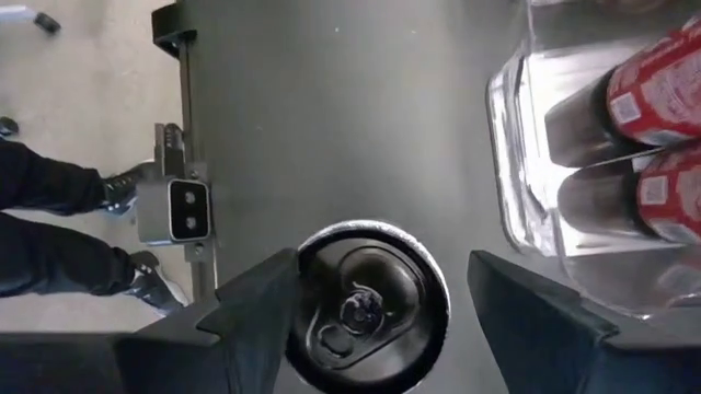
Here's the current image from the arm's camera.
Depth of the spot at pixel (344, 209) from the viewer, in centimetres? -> Looks like 27 centimetres.
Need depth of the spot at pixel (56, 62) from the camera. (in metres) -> 1.34 metres from the camera.
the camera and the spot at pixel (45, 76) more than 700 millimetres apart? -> yes
